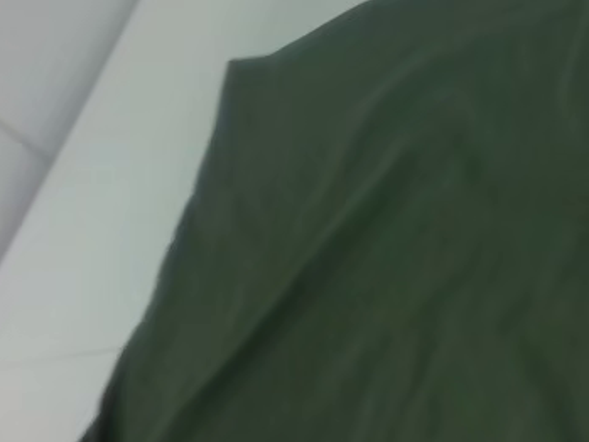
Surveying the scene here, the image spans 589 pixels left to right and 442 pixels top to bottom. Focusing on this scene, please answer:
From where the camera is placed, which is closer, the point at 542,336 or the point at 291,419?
the point at 542,336

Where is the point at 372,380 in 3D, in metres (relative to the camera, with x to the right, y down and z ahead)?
(0.037, 0.076, 0.486)

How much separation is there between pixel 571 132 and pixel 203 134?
352 mm

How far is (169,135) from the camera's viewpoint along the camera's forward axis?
818mm

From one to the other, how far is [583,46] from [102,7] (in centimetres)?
62.9

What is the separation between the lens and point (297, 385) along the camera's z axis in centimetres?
52.2

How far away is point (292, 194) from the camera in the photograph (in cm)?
63.6

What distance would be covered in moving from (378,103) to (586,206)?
201mm

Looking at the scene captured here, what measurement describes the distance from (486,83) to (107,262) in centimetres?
33.3

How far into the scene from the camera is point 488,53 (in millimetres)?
578

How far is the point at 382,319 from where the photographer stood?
0.506 m

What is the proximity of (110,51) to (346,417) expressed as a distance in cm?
64.7

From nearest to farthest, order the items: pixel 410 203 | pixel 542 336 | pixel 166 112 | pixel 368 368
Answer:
pixel 542 336 → pixel 368 368 → pixel 410 203 → pixel 166 112

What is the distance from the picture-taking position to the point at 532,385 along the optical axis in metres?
0.417

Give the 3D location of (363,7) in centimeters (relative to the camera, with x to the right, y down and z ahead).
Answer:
(4.9, -15.0, 71.8)

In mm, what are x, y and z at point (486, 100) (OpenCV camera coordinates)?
(105, -66, 554)

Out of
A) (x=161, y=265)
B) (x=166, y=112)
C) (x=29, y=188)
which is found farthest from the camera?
(x=29, y=188)

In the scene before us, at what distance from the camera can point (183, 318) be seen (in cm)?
63.9

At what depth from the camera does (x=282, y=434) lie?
0.508 m

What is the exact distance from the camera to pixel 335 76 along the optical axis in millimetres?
688

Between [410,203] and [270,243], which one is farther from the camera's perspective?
[270,243]

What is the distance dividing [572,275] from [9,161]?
64.5cm

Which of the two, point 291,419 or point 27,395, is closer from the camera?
point 291,419
